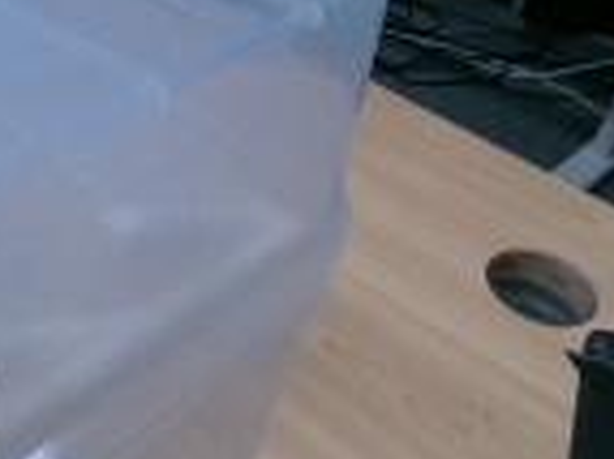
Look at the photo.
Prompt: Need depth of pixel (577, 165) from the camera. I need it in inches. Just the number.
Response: 67.8

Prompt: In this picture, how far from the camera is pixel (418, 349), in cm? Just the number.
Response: 37.2

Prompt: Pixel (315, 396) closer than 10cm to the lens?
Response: No.

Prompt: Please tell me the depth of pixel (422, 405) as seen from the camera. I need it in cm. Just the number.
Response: 34.9

